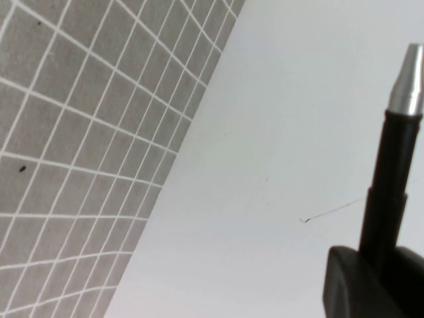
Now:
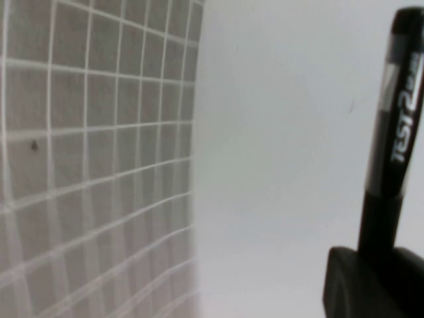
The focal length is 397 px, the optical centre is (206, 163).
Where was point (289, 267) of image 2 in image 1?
out of view
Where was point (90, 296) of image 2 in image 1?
out of view
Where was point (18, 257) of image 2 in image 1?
out of view
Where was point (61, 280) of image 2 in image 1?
out of view
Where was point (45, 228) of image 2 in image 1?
out of view
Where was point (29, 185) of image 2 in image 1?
out of view
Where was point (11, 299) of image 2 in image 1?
out of view
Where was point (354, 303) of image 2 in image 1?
on the gripper
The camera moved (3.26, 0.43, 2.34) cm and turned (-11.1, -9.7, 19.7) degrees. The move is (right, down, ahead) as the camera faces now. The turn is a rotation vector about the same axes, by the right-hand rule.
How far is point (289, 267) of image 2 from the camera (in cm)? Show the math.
In image 1: out of view, so can't triangulate
Estimated depth: about 46.0 cm
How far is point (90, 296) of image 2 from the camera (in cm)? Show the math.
In image 1: out of view, so can't triangulate
Estimated depth: about 37.2 cm
